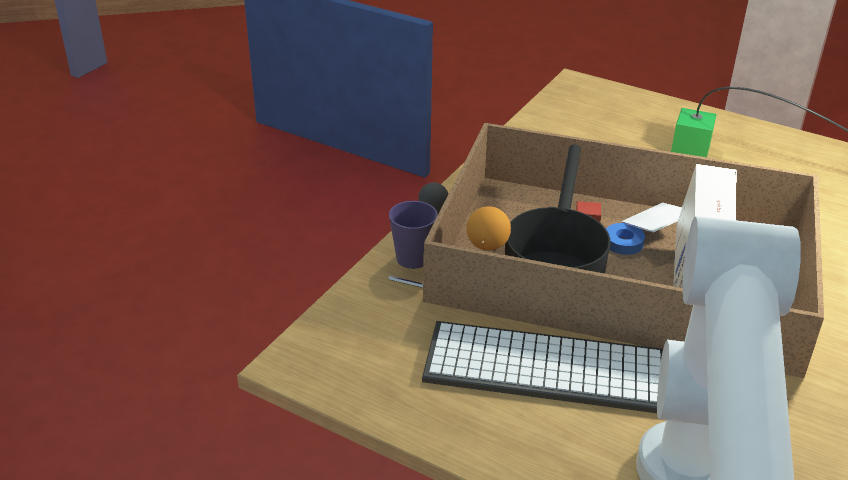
What's the length of the vector from the spot at (2,379) to the keyboard at pixel (544,366)? No need to be exact.

6 ft

Report the point-to-point distance between the spot at (614,221) and the ball at pixel (433,195). No need to be exact.

1 ft

Next: depth of the ball at pixel (433,195) minus depth of the spot at (331,382). No need to be exact.

1 ft

